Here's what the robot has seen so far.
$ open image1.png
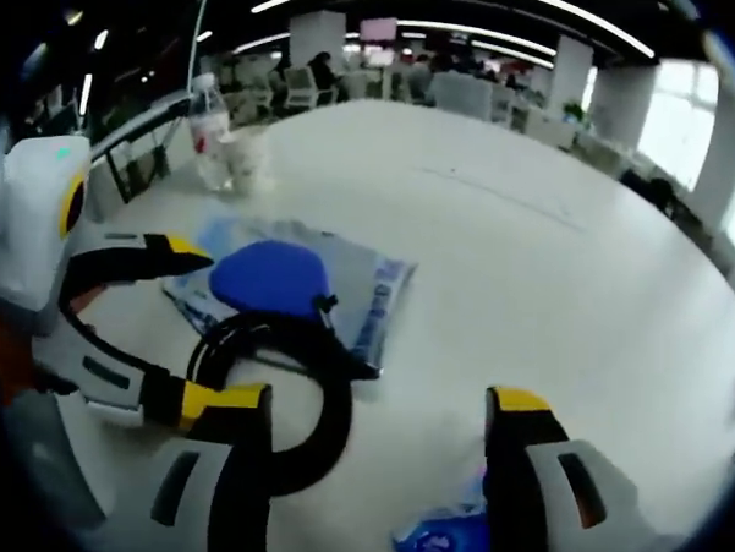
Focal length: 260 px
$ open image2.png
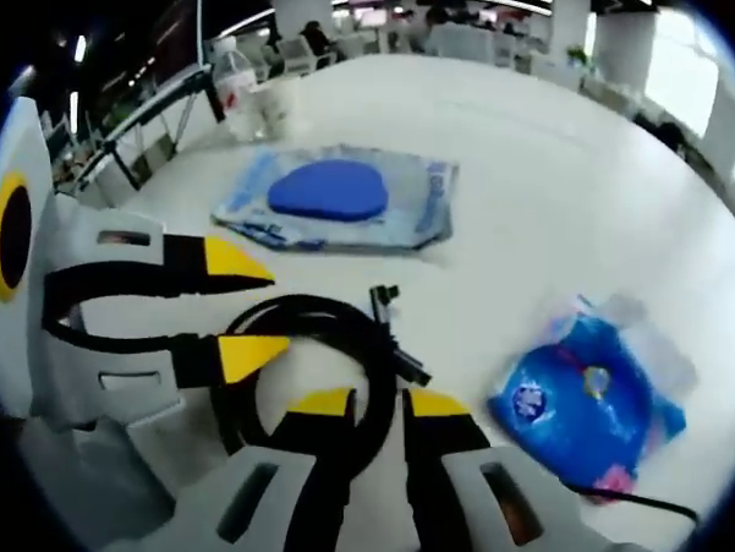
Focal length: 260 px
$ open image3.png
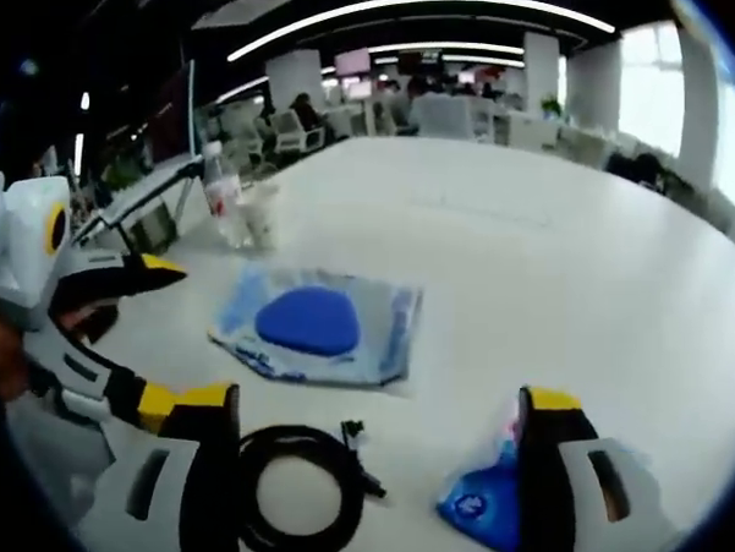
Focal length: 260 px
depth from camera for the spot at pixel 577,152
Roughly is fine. Estimated at 2.2 m.
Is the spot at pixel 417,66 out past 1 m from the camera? yes
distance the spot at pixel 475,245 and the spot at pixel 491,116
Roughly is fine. Just about 2.7 m.
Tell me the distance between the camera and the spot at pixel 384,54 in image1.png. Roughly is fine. Depth: 2.4 m.
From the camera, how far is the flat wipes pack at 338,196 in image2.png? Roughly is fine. The camera is 0.2 m from the flat wipes pack at 338,196 in image2.png.
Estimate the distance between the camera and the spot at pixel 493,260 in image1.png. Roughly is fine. The spot at pixel 493,260 in image1.png sits about 0.2 m away.
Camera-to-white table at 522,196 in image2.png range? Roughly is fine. It's about 0.2 m away.
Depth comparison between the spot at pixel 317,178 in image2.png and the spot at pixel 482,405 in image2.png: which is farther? The spot at pixel 317,178 in image2.png, it's more distant.
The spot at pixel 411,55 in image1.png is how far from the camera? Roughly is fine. Its depth is about 2.5 m.
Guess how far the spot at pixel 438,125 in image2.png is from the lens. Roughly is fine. Close to 0.3 m.
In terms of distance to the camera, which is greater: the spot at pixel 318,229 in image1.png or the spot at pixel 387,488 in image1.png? The spot at pixel 318,229 in image1.png is farther.
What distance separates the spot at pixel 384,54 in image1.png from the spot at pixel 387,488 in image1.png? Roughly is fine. approx 3.7 m
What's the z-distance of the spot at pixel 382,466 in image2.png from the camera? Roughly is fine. I'd say 0.1 m.
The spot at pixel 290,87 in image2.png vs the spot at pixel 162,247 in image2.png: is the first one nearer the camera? no
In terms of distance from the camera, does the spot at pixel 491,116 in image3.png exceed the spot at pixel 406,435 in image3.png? yes
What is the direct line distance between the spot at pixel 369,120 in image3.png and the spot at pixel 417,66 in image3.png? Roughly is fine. roughly 1.2 m
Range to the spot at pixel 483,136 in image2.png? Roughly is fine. About 0.3 m.
